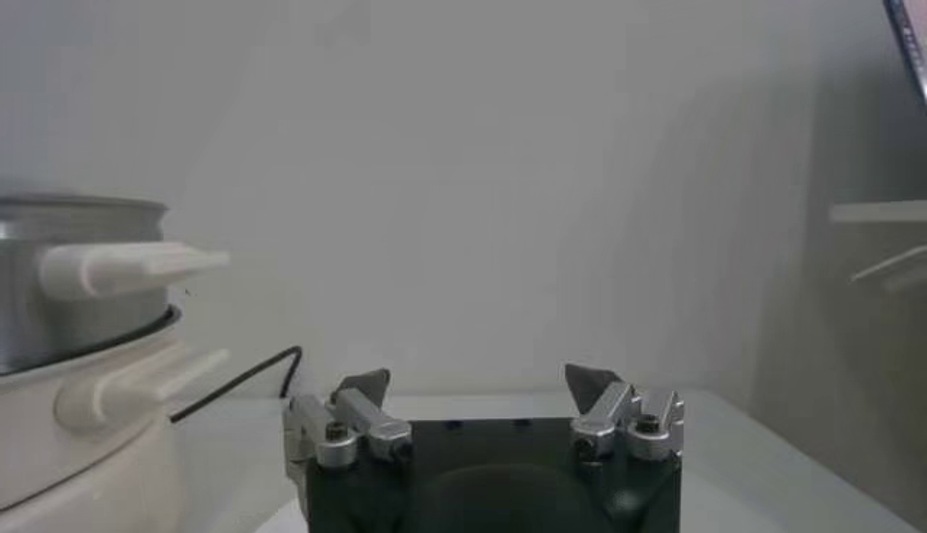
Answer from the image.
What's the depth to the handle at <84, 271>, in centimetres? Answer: Roughly 20.2 cm.
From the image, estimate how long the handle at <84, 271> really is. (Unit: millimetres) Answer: I'd put the handle at <84, 271> at 84 mm.
